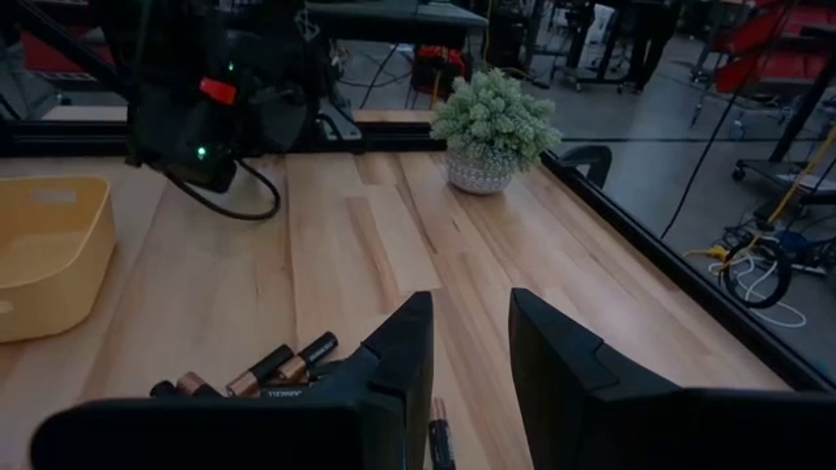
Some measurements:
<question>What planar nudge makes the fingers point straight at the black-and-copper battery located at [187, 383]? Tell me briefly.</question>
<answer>16.6 cm left and 13.3 cm down in the gripper's frame.</answer>
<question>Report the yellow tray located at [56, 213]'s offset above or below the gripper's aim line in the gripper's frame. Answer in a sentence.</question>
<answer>In the gripper frame, the vertical correction needed to align with the yellow tray located at [56, 213] is 5.9 cm down.</answer>
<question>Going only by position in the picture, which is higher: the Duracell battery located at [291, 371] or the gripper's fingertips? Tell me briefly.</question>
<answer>The gripper's fingertips are higher in the picture.</answer>
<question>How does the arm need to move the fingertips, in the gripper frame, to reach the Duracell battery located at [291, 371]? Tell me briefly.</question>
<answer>Estimate: 10.2 cm left, 13.7 cm down and 15.0 cm forward.</answer>
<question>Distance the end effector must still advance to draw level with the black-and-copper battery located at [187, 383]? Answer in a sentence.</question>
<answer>It's 13.1 cm.</answer>
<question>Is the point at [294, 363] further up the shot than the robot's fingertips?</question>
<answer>No.</answer>
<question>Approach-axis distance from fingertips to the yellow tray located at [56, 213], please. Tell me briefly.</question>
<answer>About 27.2 cm along the axis.</answer>
